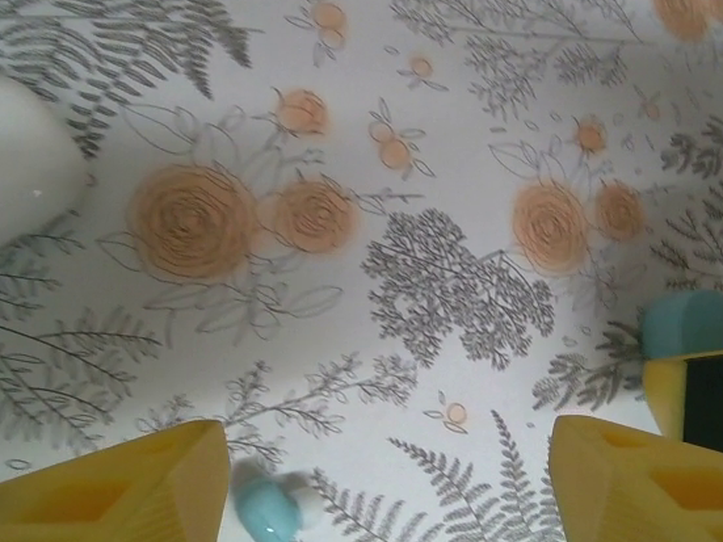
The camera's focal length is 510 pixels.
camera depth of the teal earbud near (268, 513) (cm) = 15.4
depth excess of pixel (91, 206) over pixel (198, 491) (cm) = 7.8
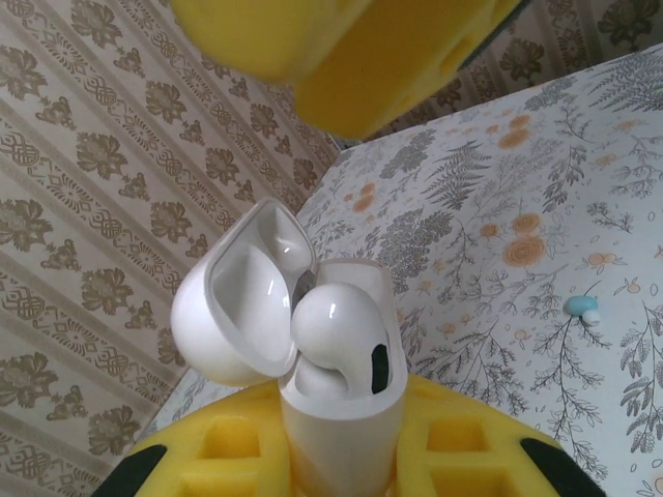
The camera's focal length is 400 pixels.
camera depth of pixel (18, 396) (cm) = 49.3
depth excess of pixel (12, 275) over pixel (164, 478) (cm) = 44.4
